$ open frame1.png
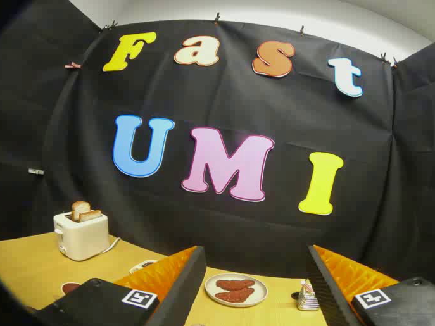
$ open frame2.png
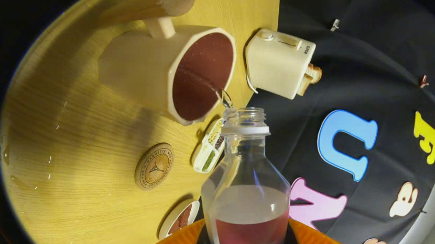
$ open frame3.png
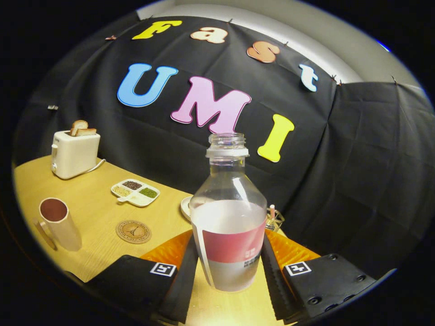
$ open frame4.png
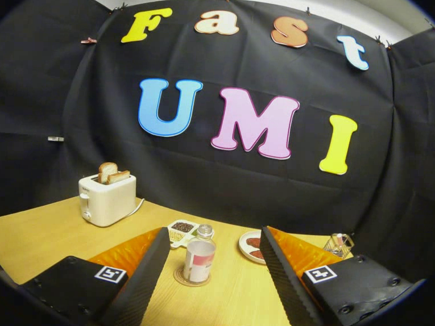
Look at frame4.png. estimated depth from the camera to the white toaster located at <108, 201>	0.530 m
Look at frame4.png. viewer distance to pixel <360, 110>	0.660 m
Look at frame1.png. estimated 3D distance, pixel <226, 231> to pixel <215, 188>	0.211 m
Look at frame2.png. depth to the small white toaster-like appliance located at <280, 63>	0.391 m
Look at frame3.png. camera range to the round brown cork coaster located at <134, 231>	0.265 m
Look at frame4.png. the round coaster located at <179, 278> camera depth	0.333 m
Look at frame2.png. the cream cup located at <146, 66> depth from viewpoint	0.090 m
